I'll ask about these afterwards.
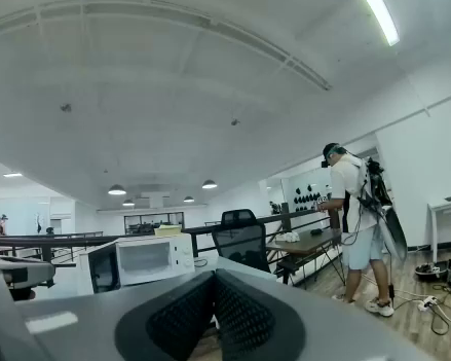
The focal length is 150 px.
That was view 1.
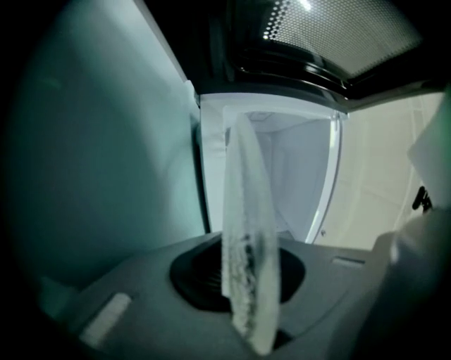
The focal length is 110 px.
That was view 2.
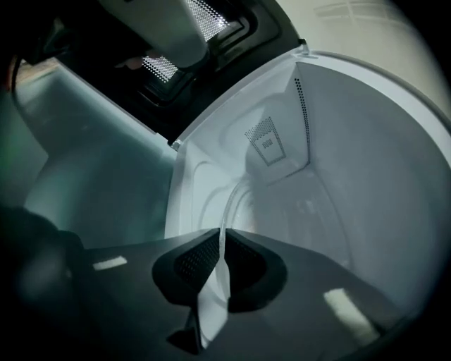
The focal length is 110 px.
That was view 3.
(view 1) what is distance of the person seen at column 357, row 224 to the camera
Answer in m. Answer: 1.12
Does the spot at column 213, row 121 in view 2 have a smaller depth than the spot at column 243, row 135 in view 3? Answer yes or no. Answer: yes
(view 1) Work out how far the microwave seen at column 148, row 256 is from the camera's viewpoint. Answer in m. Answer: 0.95
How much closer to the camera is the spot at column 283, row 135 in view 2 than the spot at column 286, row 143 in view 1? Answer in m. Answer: 3.57
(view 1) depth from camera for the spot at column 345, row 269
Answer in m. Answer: 1.88
